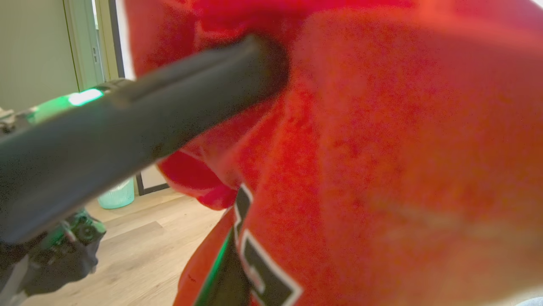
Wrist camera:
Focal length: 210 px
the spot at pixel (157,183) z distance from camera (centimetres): 143
